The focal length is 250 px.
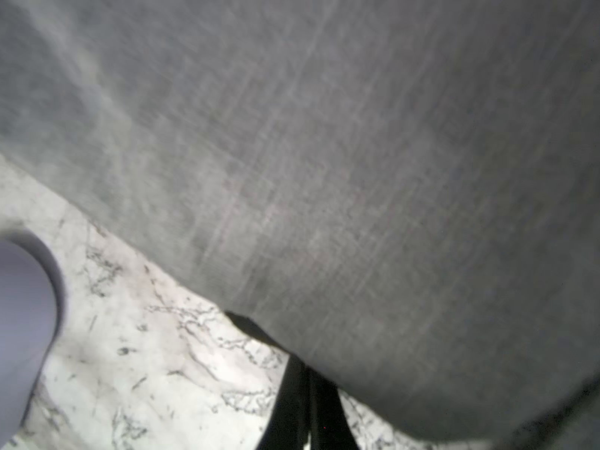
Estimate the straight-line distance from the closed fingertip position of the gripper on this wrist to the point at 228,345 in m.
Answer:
0.039

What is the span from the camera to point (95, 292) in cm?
12.5

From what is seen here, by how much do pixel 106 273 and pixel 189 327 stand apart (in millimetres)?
47

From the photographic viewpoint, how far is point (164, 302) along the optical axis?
0.117 m

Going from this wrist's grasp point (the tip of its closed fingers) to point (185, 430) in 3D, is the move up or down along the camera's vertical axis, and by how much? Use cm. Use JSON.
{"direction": "down", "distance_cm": 3.9}

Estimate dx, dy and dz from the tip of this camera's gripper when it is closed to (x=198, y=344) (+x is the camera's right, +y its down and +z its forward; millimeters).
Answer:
(-50, 0, 20)

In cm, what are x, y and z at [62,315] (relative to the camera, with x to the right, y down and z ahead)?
(-11.7, 4.2, 13.1)

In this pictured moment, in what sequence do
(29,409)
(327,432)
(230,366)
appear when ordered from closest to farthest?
(327,432) → (230,366) → (29,409)

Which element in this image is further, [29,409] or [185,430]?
[29,409]

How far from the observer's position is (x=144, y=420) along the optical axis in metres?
0.124

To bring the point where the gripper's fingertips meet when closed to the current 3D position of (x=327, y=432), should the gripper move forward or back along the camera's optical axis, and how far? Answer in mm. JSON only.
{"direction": "back", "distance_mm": 36}

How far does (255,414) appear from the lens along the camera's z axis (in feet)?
0.366

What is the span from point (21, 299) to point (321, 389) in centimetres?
13.9

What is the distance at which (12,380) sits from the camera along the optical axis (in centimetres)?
12.3

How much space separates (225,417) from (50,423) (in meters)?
0.100

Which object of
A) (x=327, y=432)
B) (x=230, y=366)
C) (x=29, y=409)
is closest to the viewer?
(x=327, y=432)

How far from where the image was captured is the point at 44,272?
0.414 ft

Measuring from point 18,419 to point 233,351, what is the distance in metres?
0.126

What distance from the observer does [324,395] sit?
0.069 metres

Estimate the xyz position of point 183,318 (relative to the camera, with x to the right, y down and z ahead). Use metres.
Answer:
(-0.052, 0.039, 0.116)

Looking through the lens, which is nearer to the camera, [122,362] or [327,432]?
[327,432]

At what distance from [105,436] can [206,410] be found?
5.9 centimetres

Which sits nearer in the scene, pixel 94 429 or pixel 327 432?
pixel 327 432

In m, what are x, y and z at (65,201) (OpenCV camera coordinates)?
(-0.110, -0.010, 0.124)

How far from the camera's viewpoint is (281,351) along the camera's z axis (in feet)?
0.351

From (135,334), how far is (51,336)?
0.143ft

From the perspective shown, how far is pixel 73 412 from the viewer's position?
0.134 metres
